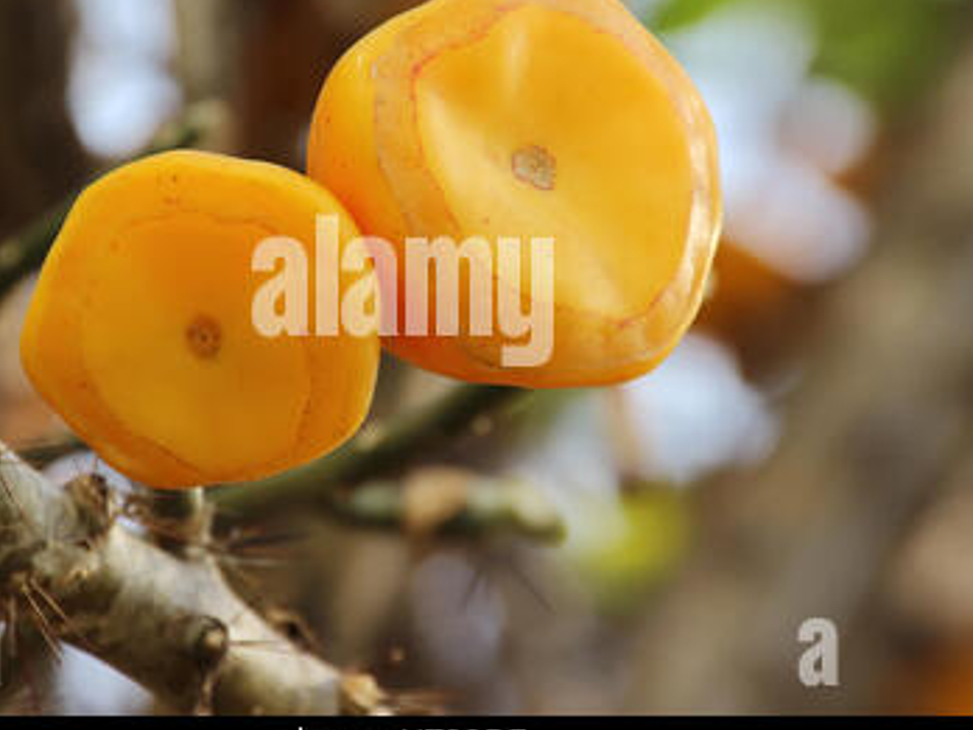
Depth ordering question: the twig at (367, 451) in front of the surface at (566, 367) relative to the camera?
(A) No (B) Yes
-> A
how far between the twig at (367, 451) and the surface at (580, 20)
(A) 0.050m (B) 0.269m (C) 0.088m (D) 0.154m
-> C
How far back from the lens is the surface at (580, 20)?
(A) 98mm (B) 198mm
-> B
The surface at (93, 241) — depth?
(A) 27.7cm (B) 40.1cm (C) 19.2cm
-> C
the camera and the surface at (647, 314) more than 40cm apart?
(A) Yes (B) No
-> B
